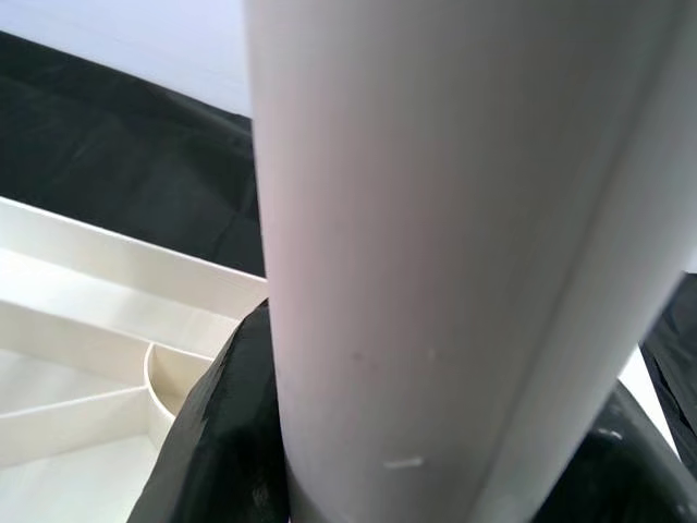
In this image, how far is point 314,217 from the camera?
5.3 cm

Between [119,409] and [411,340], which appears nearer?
[411,340]

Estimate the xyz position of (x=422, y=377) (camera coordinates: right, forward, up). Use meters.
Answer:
(0.009, 0.056, -0.016)

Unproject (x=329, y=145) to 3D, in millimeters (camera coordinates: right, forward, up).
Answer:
(-2, 49, 12)

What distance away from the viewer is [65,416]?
6.14 inches

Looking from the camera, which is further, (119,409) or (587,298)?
(119,409)

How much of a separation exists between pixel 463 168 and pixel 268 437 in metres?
0.043

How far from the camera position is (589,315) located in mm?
54

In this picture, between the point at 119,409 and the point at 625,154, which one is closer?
the point at 625,154

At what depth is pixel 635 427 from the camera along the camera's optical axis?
0.064 metres

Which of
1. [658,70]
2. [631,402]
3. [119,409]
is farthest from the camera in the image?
[119,409]

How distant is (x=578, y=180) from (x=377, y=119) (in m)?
0.022

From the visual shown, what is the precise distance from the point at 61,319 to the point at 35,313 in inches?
0.47

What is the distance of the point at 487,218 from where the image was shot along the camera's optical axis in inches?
1.92

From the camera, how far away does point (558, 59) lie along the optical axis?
43 millimetres

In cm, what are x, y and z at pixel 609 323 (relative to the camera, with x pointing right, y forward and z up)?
(3.3, 5.6, -0.9)

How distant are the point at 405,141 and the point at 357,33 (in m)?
0.012

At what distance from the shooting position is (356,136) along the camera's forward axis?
48mm

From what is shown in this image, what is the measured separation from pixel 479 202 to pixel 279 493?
4.8 cm

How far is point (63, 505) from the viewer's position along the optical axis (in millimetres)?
143

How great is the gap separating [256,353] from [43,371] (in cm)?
15.8

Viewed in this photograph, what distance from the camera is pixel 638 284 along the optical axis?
0.054 meters

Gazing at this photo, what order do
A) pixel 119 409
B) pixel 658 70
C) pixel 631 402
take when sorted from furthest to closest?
pixel 119 409 → pixel 631 402 → pixel 658 70
